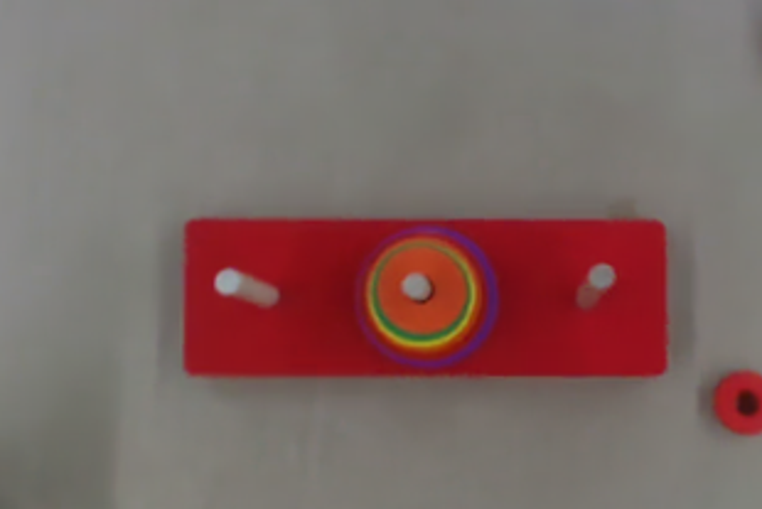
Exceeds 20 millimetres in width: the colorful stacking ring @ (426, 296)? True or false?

true

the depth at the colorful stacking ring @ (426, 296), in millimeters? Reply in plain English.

It's 363 millimetres away.

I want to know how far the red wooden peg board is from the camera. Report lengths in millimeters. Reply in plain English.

Maybe 390 millimetres.

